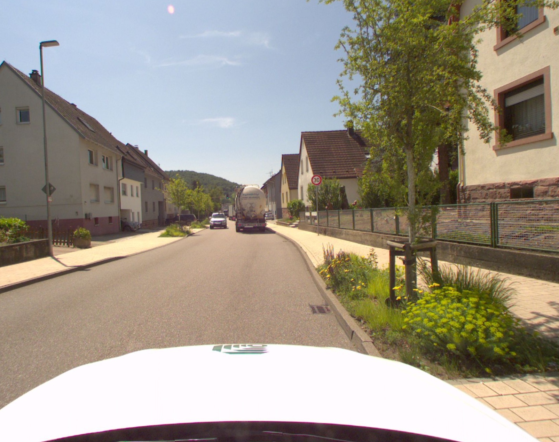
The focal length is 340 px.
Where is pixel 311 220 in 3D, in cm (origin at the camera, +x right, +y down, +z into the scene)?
(197, -6, 2327)

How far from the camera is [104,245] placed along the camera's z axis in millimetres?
16942

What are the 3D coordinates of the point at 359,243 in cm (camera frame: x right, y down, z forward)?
(311, 88, 1422)

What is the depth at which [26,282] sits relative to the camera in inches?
274

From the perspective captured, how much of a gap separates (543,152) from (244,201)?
764 inches

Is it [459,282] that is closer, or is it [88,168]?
[459,282]

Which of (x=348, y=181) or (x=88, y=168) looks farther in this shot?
(x=348, y=181)

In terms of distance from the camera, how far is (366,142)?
510cm

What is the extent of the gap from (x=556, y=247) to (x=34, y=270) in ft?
38.0

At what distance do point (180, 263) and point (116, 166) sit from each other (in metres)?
22.4

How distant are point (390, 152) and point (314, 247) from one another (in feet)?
29.2

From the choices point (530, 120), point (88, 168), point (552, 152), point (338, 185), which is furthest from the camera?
point (338, 185)

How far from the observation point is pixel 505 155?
10489 millimetres

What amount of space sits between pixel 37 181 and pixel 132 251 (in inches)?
533

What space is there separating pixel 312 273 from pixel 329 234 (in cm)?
1038

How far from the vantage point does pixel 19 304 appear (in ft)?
17.9

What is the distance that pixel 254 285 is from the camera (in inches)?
282

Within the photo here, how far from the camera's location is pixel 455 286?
4.38 metres

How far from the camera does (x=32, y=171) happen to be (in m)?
21.1

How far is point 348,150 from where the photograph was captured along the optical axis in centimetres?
3368

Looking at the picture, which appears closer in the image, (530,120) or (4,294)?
(4,294)

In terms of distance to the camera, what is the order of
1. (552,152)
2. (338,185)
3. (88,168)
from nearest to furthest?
(552,152), (88,168), (338,185)

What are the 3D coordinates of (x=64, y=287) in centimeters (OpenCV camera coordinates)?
(-469, 144, 679)
